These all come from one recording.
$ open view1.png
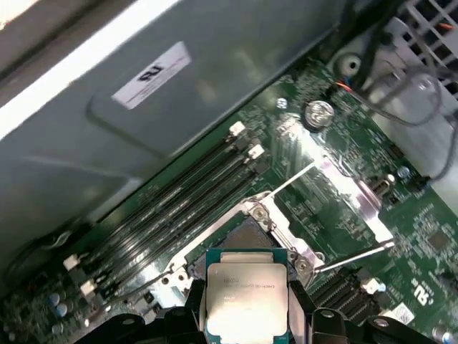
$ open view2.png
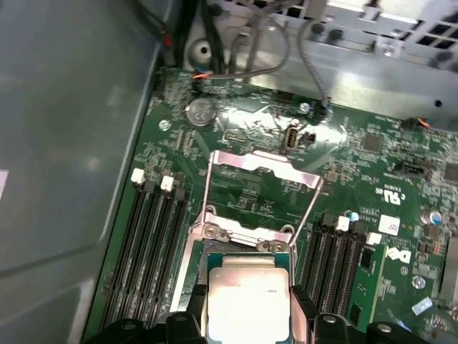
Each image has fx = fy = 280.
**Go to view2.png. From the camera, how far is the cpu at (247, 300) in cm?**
The camera is 14.6 cm from the cpu at (247, 300).

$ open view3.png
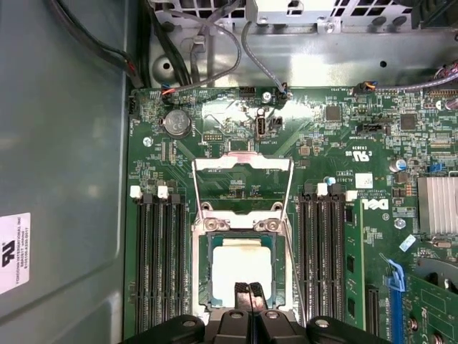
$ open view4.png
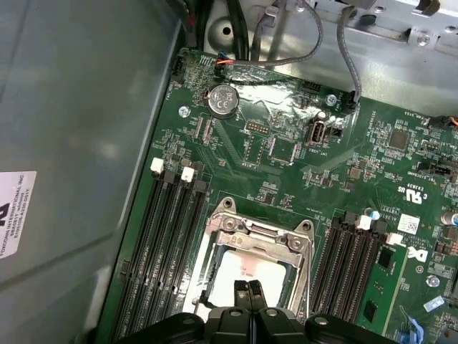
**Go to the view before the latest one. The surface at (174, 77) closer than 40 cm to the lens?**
Yep

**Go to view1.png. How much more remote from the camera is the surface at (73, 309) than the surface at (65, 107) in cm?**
Roughly 11.8 cm farther from the camera.

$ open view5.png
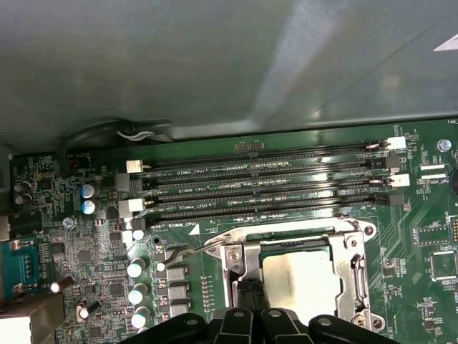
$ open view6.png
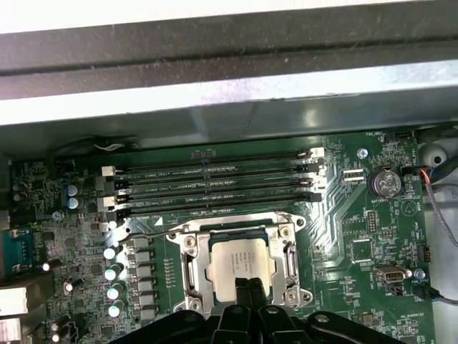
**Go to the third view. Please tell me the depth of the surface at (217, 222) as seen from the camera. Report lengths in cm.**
Roughly 21.3 cm from the viewpoint.

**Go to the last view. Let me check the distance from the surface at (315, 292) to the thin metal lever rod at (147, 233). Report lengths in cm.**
My estimate is 13.2 cm.

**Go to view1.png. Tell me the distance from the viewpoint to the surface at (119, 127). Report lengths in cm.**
Depth: 11.7 cm.

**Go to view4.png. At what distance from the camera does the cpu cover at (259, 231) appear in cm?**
Roughly 18.7 cm from the viewpoint.

